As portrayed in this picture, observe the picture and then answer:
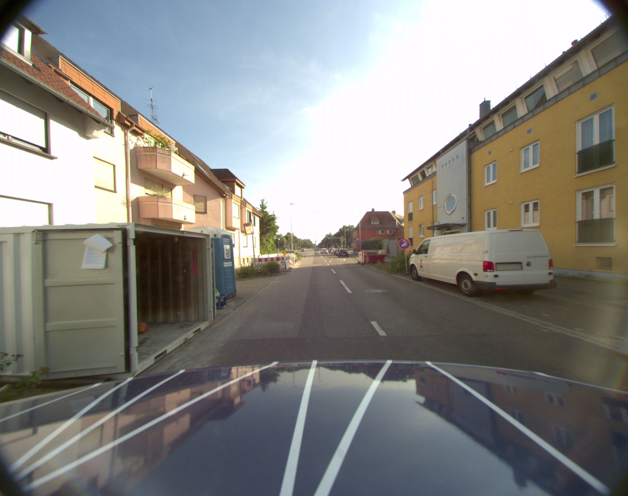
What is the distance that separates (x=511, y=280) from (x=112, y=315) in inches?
314

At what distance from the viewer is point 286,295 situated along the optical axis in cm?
812

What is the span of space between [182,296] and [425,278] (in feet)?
27.8

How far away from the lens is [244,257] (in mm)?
24626

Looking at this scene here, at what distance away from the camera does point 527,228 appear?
36.2 ft

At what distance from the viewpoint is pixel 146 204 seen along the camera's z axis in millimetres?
12281

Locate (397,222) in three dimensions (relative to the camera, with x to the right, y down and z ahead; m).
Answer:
(19.63, -6.64, 52.54)

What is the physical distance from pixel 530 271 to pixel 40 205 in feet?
44.7

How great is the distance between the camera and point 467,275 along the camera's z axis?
21.0 ft

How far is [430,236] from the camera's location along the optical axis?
20.3 m

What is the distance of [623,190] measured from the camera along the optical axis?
7516 mm

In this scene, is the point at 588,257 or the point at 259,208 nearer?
the point at 588,257

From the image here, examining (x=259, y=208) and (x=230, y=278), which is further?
(x=259, y=208)

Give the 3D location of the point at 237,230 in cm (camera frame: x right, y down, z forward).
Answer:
(-760, -195, 2149)

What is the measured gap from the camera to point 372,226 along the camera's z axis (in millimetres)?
51810

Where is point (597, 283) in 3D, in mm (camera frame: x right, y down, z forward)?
(10104, 1179, 7907)

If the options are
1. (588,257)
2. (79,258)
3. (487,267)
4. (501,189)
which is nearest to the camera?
(79,258)

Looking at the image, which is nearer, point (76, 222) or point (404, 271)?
point (76, 222)

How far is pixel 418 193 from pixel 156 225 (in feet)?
73.6

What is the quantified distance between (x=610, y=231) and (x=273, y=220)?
33428mm

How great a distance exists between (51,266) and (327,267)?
1709cm

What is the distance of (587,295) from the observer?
21.4 feet

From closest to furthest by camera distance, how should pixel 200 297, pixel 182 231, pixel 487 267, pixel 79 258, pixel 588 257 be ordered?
1. pixel 79 258
2. pixel 200 297
3. pixel 487 267
4. pixel 588 257
5. pixel 182 231
